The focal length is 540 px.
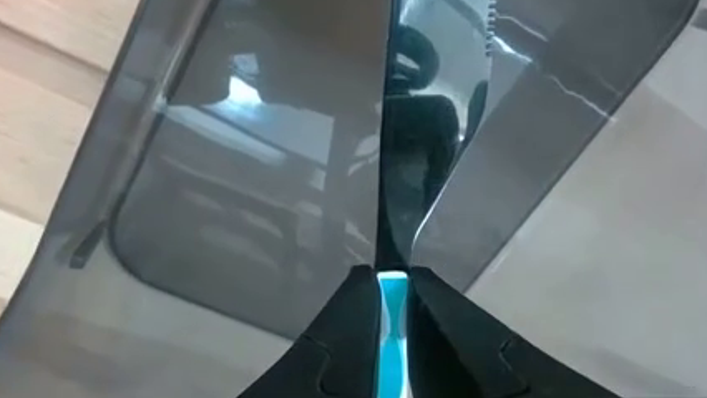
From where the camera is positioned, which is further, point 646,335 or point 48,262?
point 646,335

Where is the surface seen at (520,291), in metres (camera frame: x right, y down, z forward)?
(0.063, 0.035, 0.204)

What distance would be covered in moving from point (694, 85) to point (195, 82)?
156mm

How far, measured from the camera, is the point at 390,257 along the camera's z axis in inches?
4.12

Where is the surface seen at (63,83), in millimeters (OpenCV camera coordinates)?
(-83, -33, 154)

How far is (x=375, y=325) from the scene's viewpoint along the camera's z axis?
0.08m

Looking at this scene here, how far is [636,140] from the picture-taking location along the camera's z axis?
0.591 ft

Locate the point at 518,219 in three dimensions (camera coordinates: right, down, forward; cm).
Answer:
(5.7, 0.7, 18.9)

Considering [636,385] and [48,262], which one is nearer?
[48,262]

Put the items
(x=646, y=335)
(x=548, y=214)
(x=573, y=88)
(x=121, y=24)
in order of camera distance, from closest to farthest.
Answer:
(x=121, y=24)
(x=573, y=88)
(x=548, y=214)
(x=646, y=335)

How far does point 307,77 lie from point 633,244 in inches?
5.27

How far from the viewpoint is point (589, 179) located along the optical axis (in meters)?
0.18

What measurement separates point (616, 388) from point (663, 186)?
10.0 centimetres

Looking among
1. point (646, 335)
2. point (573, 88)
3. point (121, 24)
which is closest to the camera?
point (121, 24)

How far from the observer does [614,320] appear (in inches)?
8.55

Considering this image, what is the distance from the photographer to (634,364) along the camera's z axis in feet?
0.76

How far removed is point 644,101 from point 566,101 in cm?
2.6

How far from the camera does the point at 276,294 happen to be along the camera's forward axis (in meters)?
0.20

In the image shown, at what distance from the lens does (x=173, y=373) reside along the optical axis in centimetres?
20.8

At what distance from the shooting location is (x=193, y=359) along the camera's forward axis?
0.20 metres

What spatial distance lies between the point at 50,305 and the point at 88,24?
0.10 m

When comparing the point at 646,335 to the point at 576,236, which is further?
the point at 646,335
